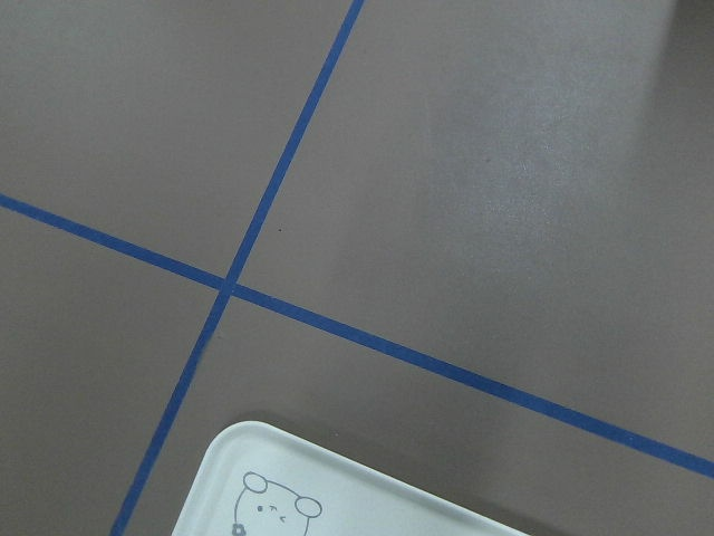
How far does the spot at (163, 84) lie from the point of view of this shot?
roughly 45.9 cm

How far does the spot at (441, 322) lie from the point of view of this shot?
roughly 38.1 cm

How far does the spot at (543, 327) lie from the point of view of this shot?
roughly 37.2 cm

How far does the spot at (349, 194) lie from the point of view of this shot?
roughly 41.3 cm

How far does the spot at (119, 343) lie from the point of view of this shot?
roughly 40.5 cm

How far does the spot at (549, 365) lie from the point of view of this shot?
roughly 36.5 cm

